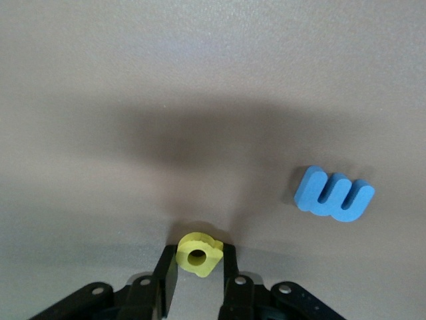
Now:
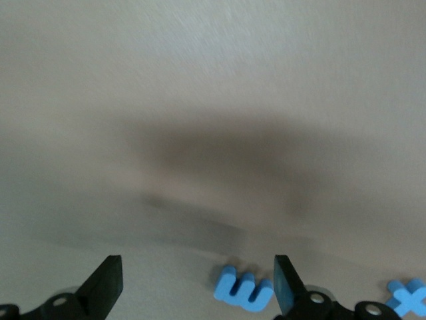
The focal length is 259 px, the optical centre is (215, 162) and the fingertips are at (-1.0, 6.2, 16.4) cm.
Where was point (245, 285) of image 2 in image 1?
[339, 186]
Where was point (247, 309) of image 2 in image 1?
[340, 220]
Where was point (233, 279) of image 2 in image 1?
[324, 179]
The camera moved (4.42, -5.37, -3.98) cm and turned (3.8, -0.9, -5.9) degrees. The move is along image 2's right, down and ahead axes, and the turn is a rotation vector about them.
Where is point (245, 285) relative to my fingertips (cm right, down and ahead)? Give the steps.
Same point in image 1: (339, 186)
Lens distortion: small
With the camera's turn undone = (339, 186) rotated by (-3.8, 0.9, 5.9) degrees = (341, 217)
Disparity in x = 341 - 245 = 96 px
Pixels from centre = 341 - 215 = 126 px
Depth = (focal length * move right - pixels from centre * move ahead) / disparity = (259 * 4.42 - 126 * (-3.98)) / 96 = (1144.78 - (-501.48)) / 96 = 1646.26 / 96 = 17.1 cm
Right of the camera = (x - centre x) * depth / focal length = (245 - 215) * 17.1 / 259 = 2.0 cm
Down from the camera = (y - centre y) * depth / focal length = (285 - 162) * 17.1 / 259 = 8.1 cm
Offset = (right, down, depth) - fingertips = (2.0, 8.1, 17.1) - (-1.0, 6.2, 16.4) = (3.0, 1.9, 0.7) cm
If I closed now, would that point be between the fingertips? no
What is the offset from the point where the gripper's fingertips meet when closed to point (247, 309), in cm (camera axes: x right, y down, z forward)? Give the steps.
Same point in image 1: (340, 220)
Lens distortion: small
With the camera's turn undone = (340, 220) rotated by (-3.8, 0.9, 5.9) degrees = (340, 252)
Disparity in x = 340 - 247 = 93 px
Pixels from centre = 340 - 215 = 125 px
Depth = (focal length * move right - pixels from centre * move ahead) / disparity = (259 * 4.42 - 125 * (-3.98)) / 93 = (1144.78 - (-497.5)) / 93 = 1642.28 / 93 = 17.7 cm
Right of the camera ≈ 2.3 cm
Down from the camera ≈ 10.2 cm
Offset = (right, down, depth) - fingertips = (2.3, 10.2, 17.7) - (-1.0, 6.2, 16.4) = (3.3, 4.0, 1.3) cm
If I closed now, would that point be between the fingertips? no
